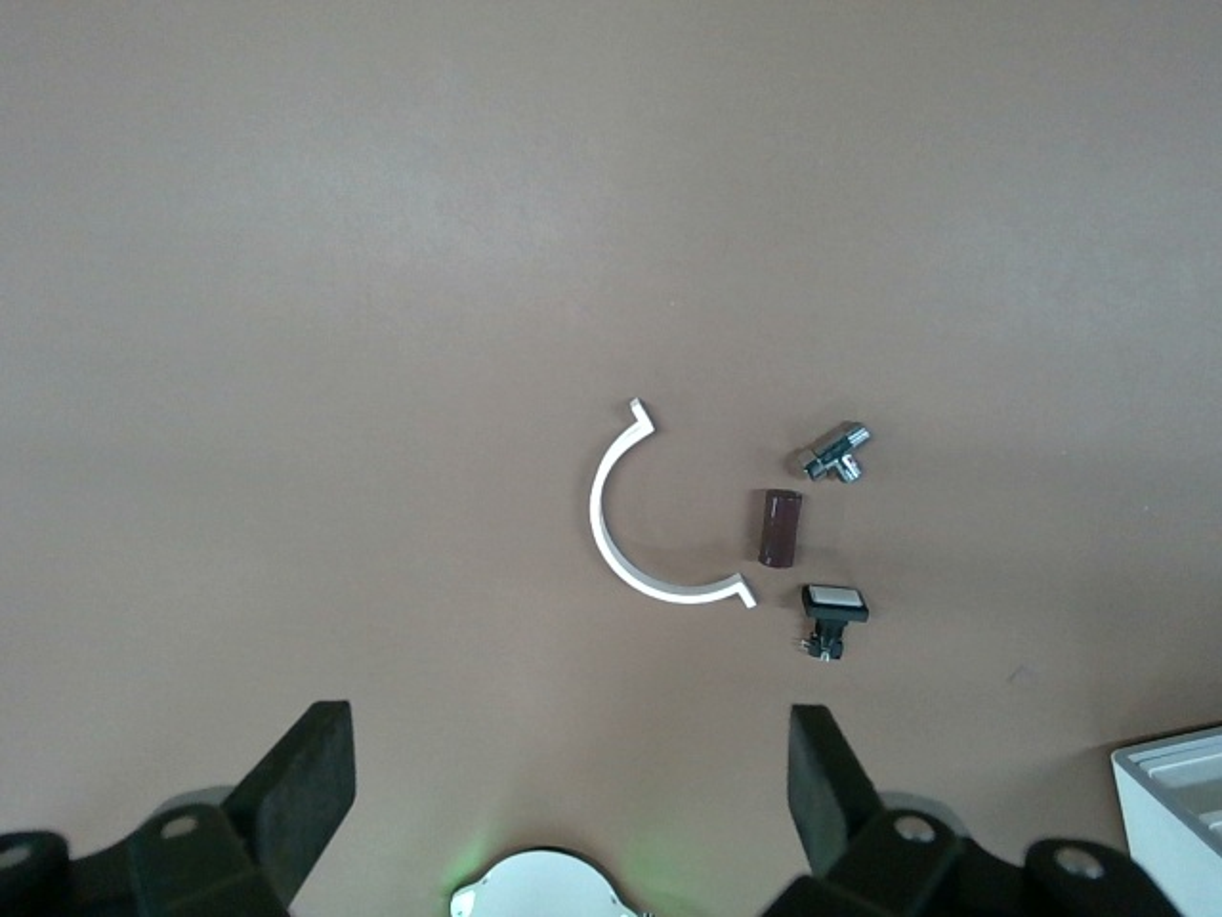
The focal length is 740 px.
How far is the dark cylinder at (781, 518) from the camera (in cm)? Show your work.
True span ≈ 6.5 cm
Edge pixels: (775, 567), (785, 489)
Span in the image = √((785 − 775)² + (567 − 489)²) = 79 px
Distance from the camera = focal length × true span / span in the image = 740 × 6.5 / 79 = 60.9 cm
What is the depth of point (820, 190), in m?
0.57
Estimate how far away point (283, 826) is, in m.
0.12
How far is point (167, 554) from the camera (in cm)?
67.1
